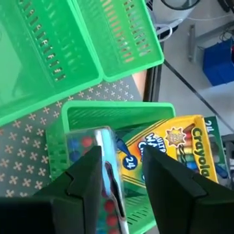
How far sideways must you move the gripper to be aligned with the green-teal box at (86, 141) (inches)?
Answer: 0.8 inches to the left
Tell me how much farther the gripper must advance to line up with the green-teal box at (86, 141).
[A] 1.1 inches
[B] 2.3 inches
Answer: [A] 1.1 inches
